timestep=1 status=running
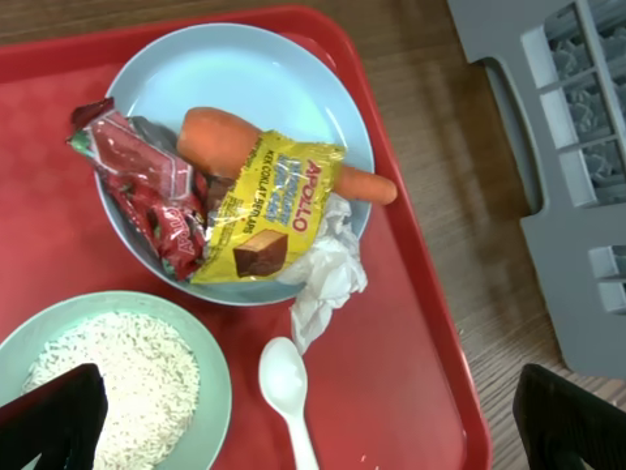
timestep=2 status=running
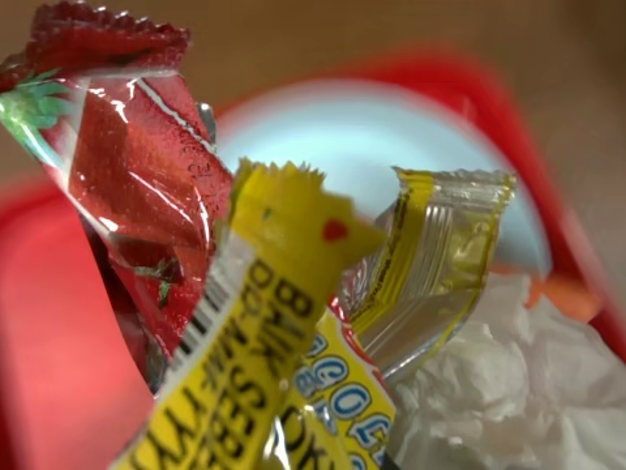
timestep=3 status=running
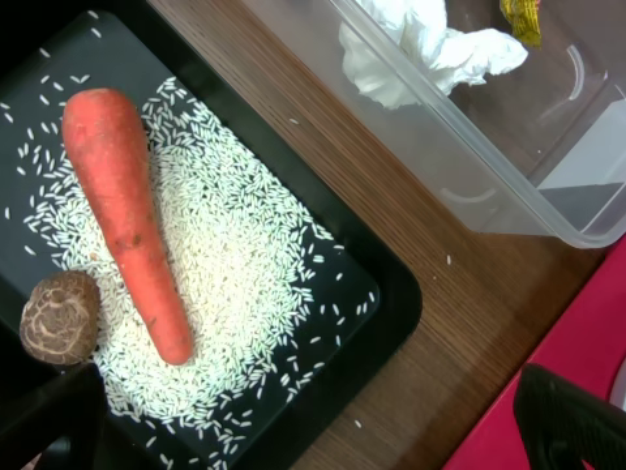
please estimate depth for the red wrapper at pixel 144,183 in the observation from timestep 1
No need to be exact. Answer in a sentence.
It's 23 centimeters away.

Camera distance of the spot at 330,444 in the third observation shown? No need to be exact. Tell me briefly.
Roughly 26 centimeters from the viewpoint.

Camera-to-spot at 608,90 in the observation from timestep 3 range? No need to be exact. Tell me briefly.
Somewhere near 29 centimeters.

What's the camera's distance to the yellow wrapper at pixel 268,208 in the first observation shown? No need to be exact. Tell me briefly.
Looks like 21 centimeters.

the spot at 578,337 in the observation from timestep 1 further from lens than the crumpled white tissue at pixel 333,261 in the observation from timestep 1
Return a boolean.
True

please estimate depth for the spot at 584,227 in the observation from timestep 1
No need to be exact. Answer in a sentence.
The camera is 35 centimeters from the spot at 584,227 in the observation from timestep 1.

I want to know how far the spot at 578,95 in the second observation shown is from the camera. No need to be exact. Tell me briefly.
Estimated at 22 centimeters.

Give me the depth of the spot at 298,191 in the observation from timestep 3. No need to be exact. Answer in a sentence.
I'd say 25 centimeters.

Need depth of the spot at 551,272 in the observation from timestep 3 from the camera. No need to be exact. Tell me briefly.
29 centimeters from the camera.

